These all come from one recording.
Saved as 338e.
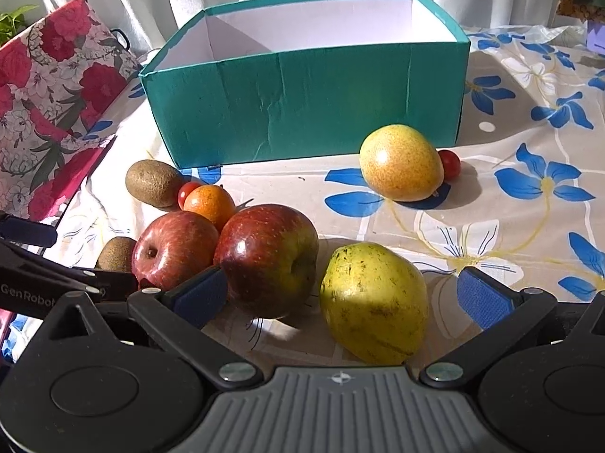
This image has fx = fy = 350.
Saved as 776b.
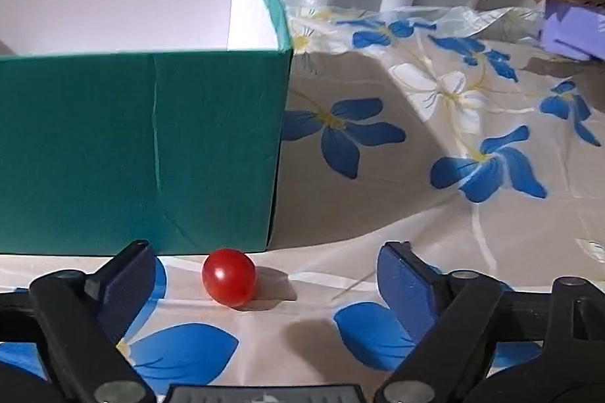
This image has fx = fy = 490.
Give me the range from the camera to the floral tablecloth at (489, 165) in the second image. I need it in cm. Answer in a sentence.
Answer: The range from the camera to the floral tablecloth at (489, 165) in the second image is 29.6 cm.
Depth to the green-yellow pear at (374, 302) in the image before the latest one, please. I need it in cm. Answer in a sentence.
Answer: The distance from the camera to the green-yellow pear at (374, 302) in the image before the latest one is 16.7 cm.
